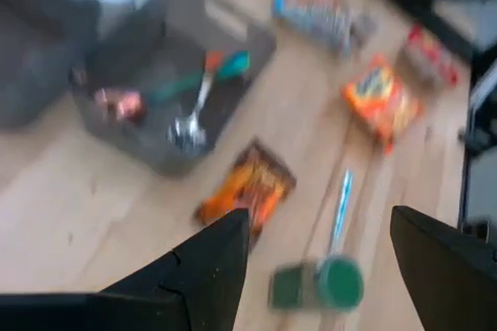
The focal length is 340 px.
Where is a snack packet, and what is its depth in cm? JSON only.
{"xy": [247, 189], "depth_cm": 36.8}
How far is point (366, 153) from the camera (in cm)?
49.8
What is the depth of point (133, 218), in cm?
32.2
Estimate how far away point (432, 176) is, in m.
0.546
